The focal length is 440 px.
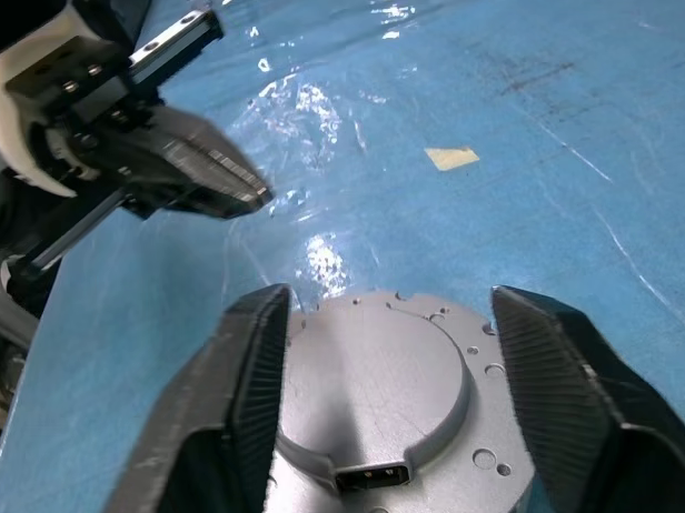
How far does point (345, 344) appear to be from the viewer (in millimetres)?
126

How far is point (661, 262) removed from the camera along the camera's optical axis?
0.185 meters

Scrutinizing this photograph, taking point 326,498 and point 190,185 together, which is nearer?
point 326,498

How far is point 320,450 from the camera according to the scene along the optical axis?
0.105 meters

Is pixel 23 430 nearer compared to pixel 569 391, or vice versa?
pixel 569 391

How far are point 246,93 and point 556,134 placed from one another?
288 millimetres

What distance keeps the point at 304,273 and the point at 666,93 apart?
0.239 meters

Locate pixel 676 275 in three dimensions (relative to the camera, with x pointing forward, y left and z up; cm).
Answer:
(17.9, -13.7, -0.8)

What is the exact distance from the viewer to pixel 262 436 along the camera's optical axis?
7.4cm

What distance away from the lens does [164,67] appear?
0.169 metres

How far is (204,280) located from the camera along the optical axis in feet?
0.846

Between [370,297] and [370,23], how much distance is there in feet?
1.330

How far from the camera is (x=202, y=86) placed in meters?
0.471

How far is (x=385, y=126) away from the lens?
319mm

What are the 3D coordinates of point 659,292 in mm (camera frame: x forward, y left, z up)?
(176, -128, -15)

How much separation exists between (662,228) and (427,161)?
0.428 ft

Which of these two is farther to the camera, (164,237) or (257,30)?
(257,30)
